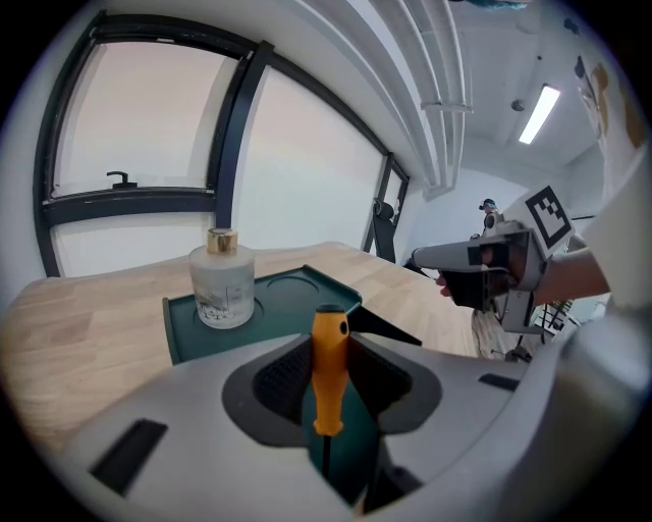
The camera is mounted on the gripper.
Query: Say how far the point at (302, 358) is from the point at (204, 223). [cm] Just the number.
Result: 78.3
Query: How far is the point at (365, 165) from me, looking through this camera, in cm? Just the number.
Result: 132.6
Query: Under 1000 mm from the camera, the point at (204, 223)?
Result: Yes.
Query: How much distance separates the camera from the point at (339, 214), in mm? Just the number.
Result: 1338
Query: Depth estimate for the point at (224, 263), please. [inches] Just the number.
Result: 4.7
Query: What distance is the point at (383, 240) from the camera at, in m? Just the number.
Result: 1.137
